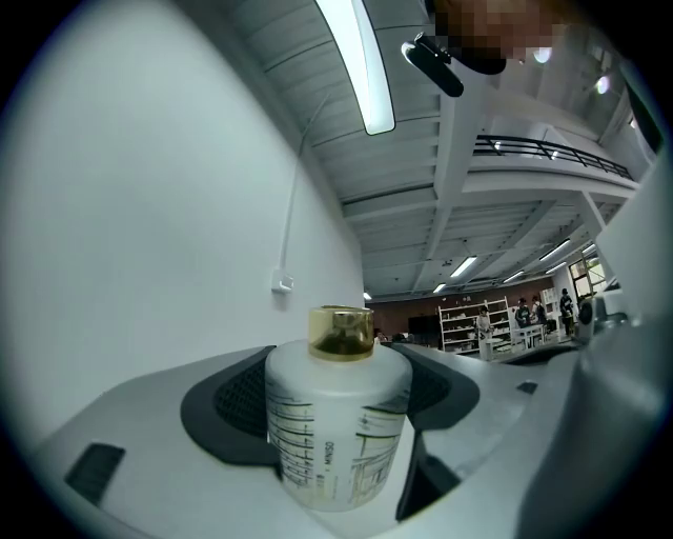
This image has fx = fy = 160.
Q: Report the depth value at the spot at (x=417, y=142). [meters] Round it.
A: About 1.1 meters
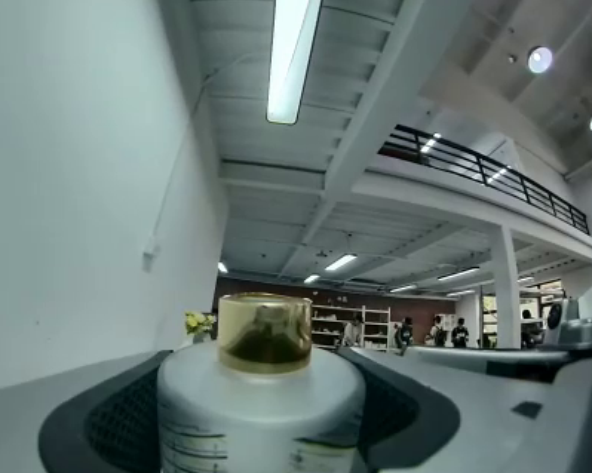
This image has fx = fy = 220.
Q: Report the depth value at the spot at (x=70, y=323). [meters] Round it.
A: About 0.4 meters
